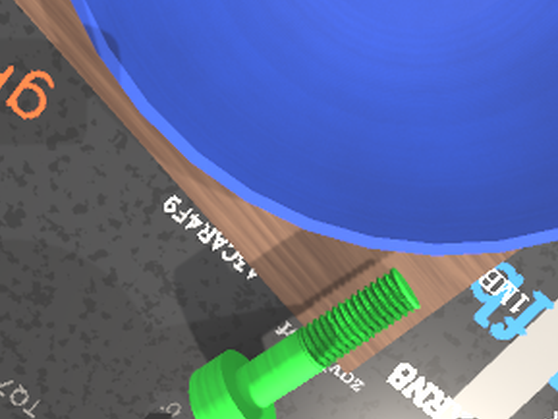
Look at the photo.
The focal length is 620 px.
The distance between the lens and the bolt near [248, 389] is 20.7 centimetres.
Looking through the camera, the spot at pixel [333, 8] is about 18.8 centimetres away.
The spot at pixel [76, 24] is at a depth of 20.0 centimetres.
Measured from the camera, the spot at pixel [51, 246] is 22.2 centimetres away.
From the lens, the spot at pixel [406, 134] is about 18.0 centimetres away.
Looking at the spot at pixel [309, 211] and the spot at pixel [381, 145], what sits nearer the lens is the spot at pixel [309, 211].
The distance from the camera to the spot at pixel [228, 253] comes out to 21.9 centimetres.
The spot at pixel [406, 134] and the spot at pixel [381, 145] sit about 0.9 centimetres from each other.
